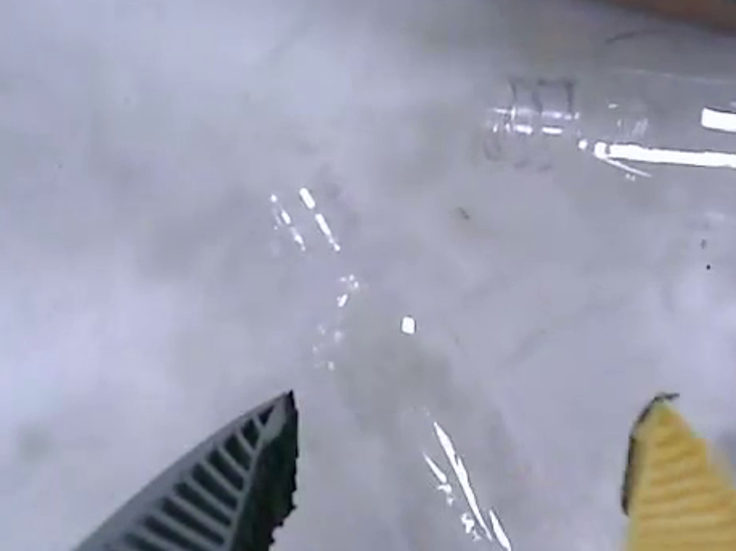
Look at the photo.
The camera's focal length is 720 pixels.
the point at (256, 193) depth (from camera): 6.6 inches
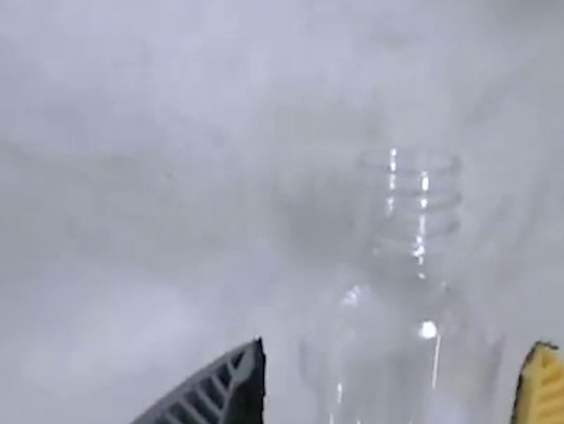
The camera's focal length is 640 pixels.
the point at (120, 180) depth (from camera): 5.5 inches
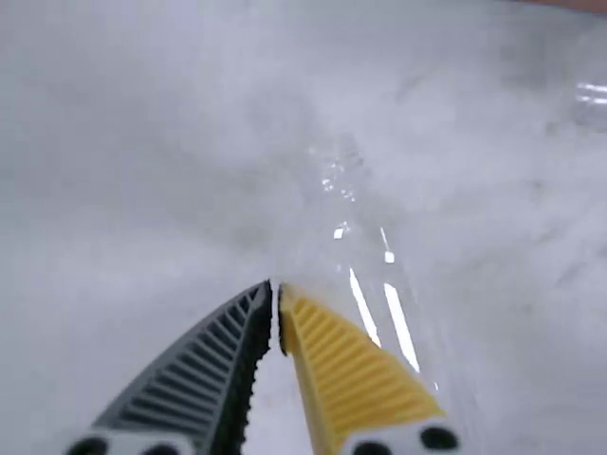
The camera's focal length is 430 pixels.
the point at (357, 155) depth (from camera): 5.5 inches
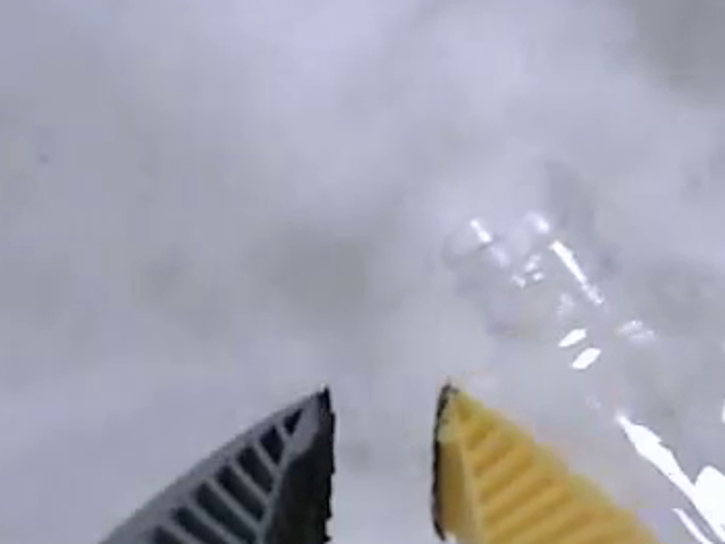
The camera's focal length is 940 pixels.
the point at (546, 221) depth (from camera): 5.6 inches
